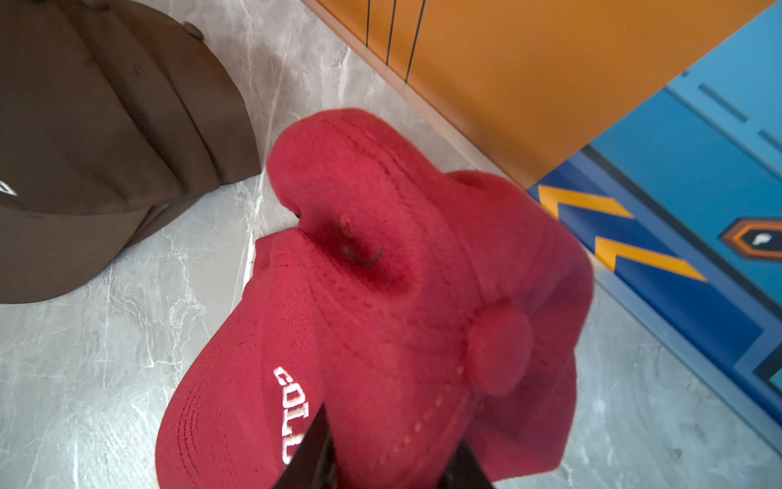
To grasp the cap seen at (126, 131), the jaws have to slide left.
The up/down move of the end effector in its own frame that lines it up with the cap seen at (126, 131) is seven centimetres up.
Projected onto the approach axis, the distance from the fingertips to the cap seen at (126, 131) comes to thirteen centimetres.
